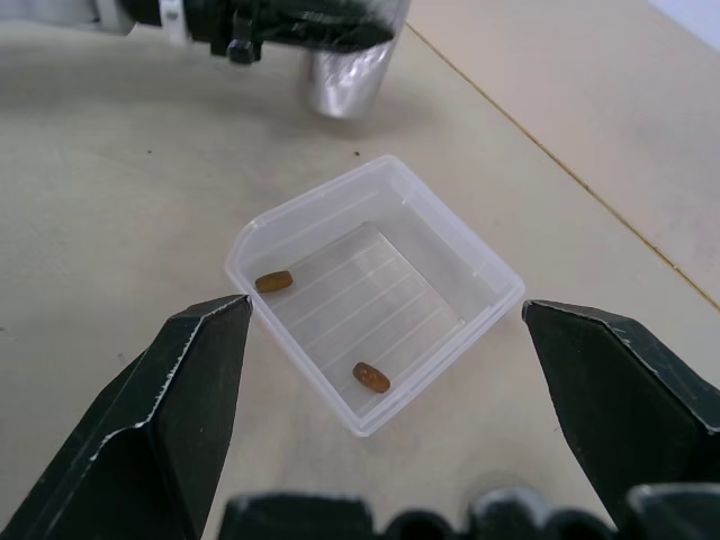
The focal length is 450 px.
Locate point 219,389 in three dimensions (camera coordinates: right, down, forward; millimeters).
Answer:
(-25, 22, 82)

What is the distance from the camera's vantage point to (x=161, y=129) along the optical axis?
0.279m

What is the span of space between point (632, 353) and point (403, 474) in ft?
0.516

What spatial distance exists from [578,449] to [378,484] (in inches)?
5.29

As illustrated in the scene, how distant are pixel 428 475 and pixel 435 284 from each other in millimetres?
107

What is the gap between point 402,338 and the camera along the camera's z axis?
0.789ft

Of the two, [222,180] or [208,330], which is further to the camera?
[222,180]

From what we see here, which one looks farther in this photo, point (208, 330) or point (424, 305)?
point (424, 305)

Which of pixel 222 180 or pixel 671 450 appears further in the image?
pixel 222 180

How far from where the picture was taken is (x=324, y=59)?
0.257 metres

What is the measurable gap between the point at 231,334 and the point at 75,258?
176 mm

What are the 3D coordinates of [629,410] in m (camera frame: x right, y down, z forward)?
(0.043, 0.022, 0.069)

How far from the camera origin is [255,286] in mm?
230

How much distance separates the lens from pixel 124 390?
0.204ft

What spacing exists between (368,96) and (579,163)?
0.655ft

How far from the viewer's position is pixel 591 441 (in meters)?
0.078

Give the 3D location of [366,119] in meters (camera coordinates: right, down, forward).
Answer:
(0.008, -0.112, 0.332)

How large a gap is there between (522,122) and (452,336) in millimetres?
231

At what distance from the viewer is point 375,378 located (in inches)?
8.47

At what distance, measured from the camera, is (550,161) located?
1.183ft

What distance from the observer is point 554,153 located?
36.7 centimetres
